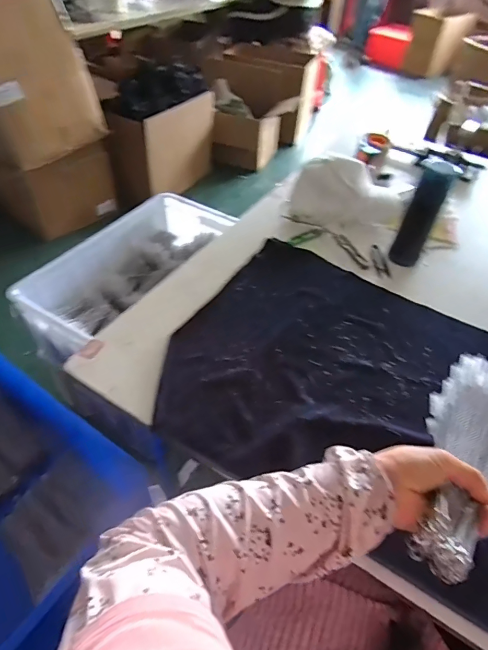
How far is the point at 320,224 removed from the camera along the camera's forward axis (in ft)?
3.00

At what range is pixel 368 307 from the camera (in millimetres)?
750

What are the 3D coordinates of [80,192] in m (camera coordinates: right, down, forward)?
(-0.749, -0.607, 1.884)

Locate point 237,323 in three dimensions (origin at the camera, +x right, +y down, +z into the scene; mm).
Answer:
(-10, -2, 692)

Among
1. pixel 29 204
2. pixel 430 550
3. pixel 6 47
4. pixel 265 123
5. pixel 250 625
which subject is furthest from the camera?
pixel 265 123

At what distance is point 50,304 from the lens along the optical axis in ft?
3.47

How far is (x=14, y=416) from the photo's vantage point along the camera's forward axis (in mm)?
958

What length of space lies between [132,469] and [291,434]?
436mm

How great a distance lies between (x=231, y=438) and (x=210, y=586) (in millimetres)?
271

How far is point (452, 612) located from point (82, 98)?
1885 mm

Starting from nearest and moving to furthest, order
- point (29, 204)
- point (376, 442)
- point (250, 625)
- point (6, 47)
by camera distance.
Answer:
point (250, 625) → point (376, 442) → point (6, 47) → point (29, 204)

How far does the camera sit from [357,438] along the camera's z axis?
1.858 ft

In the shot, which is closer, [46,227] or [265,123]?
[46,227]

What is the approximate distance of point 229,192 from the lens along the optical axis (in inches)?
89.19

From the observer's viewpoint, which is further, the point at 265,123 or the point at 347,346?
the point at 265,123

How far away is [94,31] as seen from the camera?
1.84 m

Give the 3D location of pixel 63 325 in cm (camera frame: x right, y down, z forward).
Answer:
(-40.7, 0.1, 92.6)

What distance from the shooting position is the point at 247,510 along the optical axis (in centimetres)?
32.1

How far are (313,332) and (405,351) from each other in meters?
0.16

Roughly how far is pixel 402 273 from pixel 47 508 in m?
0.88

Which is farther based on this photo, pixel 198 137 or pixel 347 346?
pixel 198 137

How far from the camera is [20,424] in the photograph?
95.1 cm

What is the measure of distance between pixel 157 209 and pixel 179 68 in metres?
0.93
